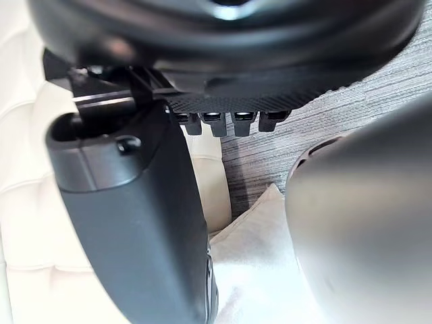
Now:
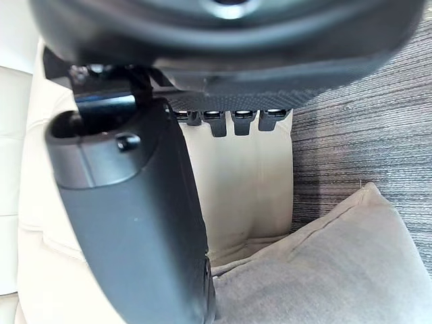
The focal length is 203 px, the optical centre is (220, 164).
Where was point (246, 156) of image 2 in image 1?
hidden
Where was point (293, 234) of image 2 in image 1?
[226, 224]
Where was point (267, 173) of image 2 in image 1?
[209, 192]
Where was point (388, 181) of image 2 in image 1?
[281, 181]
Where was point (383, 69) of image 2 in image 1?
hidden
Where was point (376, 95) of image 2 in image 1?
hidden
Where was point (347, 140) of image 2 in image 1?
[257, 158]
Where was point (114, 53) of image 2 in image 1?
on the gripper
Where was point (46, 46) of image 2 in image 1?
on the gripper
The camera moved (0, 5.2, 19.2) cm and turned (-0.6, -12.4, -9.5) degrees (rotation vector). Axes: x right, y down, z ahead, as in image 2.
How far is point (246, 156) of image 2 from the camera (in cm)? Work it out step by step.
Same point in image 1: hidden, so can't triangulate
Depth ≈ 25.5 cm
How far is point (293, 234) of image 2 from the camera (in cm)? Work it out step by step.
Same point in image 1: (226, 224)
Lens distortion: small
Corrected for the turn = (226, 224) rotated by (0.6, 12.4, 9.5) degrees = (260, 227)
Shift in x = 260 - 293 = -33 px
Pixels from centre = 260 - 220 = 40 px
Depth = (focal length * move right - pixels from centre * move ahead) / shift = (203 * 0 - 40 * 19.2) / (-33) = (0 - 768) / (-33) = -768 / (-33) = 23.3 cm
